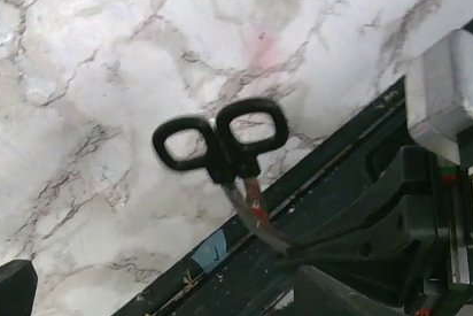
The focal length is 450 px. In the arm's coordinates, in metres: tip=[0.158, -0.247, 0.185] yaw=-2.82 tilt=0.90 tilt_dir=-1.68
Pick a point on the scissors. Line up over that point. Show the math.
Scissors: pixel (230, 159)
Where the gripper would land: (51, 230)
Offset right in the image ≈ 0.064 m
Offset up in the image ≈ 0.042 m
Image right, in the arm's axes = (cos(yaw), sin(yaw)) = (cos(-2.82), sin(-2.82)) = (-0.949, -0.316)
Image up, in the arm's axes = (-sin(yaw), cos(yaw)) = (0.316, -0.949)
Move = offset right × image right + offset up × image up = 0.064 × (-0.949, -0.316) + 0.042 × (0.316, -0.949) = (-0.047, -0.060) m
Target = tip + move = (0.158, -0.247) + (-0.047, -0.060) = (0.111, -0.307) m
Distance to move = √((-0.047)² + (-0.060)²) = 0.076 m
Already lined up (within 0.02 m)? 0.076 ≥ 0.02, so no
